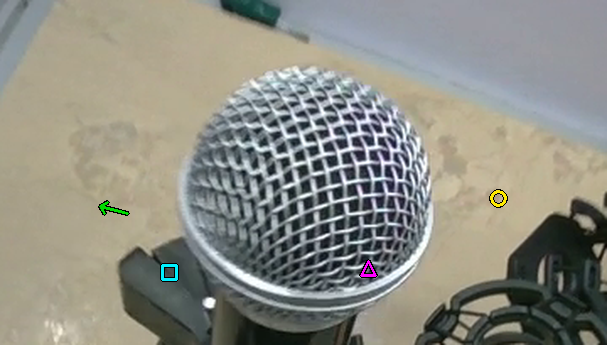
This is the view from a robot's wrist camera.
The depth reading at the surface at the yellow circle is 0.694 metres.
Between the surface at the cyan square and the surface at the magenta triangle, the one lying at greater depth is the surface at the cyan square.
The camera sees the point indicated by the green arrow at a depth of 0.587 metres.
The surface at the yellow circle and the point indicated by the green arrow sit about 0.366 metres from each other.
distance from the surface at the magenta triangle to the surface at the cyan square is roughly 0.119 metres
